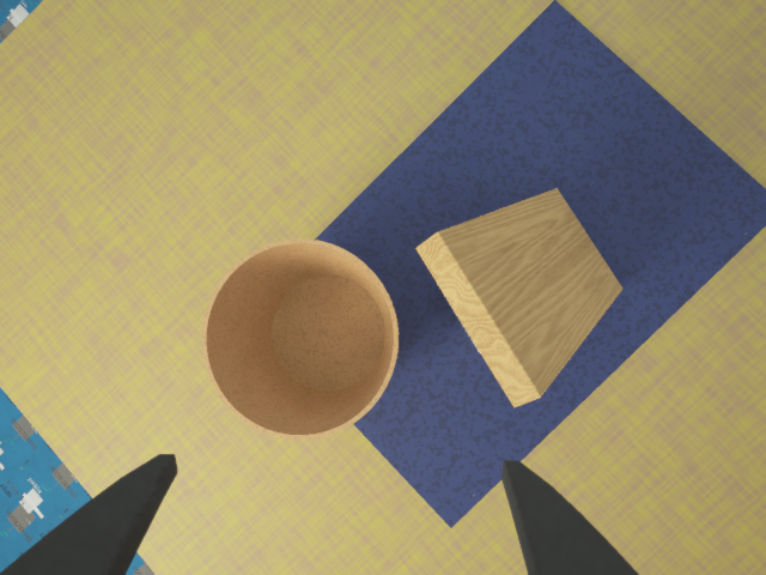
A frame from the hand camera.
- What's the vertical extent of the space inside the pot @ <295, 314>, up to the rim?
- 0.108 m.
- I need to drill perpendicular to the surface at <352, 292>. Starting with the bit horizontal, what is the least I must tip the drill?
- 90 degrees.
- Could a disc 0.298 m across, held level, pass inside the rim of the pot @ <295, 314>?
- No.
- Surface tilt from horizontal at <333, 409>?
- 81 degrees.
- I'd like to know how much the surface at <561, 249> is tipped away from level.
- 55 degrees.
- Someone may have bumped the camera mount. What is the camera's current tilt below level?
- 84 degrees.
